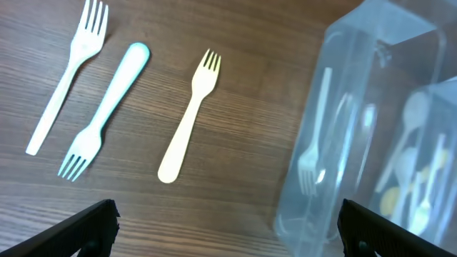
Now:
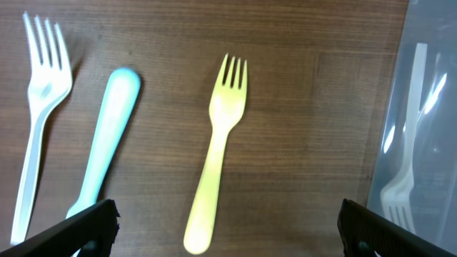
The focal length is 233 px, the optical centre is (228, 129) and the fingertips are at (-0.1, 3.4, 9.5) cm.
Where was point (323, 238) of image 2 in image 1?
[257, 188]
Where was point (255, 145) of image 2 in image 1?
[218, 112]
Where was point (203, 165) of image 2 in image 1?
[181, 119]
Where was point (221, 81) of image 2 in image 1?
[202, 64]
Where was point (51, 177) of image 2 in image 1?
[71, 107]
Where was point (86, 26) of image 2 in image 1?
[120, 12]
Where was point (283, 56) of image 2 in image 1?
[245, 58]
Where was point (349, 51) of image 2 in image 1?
[286, 64]
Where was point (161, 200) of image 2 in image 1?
[146, 139]
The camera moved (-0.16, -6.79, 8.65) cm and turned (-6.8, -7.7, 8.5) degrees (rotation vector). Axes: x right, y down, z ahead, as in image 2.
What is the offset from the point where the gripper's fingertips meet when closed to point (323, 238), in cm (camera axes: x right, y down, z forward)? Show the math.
In image 1: (257, 188)
Lens distortion: small
Corrected for the turn = (257, 188) rotated by (6.8, 7.7, -8.5) degrees = (295, 153)
Parallax in y = 153 - 238 = -85 px
Pixels from centre = 153 - 129 = 24 px
Depth = (focal length * move down - pixels from centre * move ahead) / parallax = (233 * (-6.79) - 24 * 8.65) / (-85) = (-1582.07 - 207.6) / (-85) = -1789.67 / (-85) = 21.1 cm
Right of the camera ≈ 8.7 cm
Down from the camera ≈ 10.0 cm
From the fingertips = (right, down, depth) - fingertips = (8.7, 10.0, 21.1) - (-0.1, 3.4, 9.5) = (8.8, 6.6, 11.6) cm
Between the fingers? no
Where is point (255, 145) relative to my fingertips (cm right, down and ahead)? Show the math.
In image 1: (218, 112)
Lens distortion: small
Corrected for the turn = (218, 112) rotated by (6.8, 7.7, -8.5) degrees = (245, 83)
Parallax in y = 83 - 145 = -62 px
Pixels from centre = 83 - 129 = -46 px
Depth = (focal length * move down - pixels from centre * move ahead) / parallax = (233 * (-6.79) - (-46) * 8.65) / (-62) = (-1582.07 - (-397.9)) / (-62) = -1184.17 / (-62) = 19.1 cm
Right of the camera = (x - centre x) * depth / focal length = (255 - 228) * 19.1 / 233 = 2.2 cm
Down from the camera = (y - centre y) * depth / focal length = (145 - 129) * 19.1 / 233 = 1.3 cm
From the fingertips = (right, down, depth) - fingertips = (2.2, 1.3, 19.1) - (-0.1, 3.4, 9.5) = (2.3, -2.1, 9.6) cm
Between the fingers? no
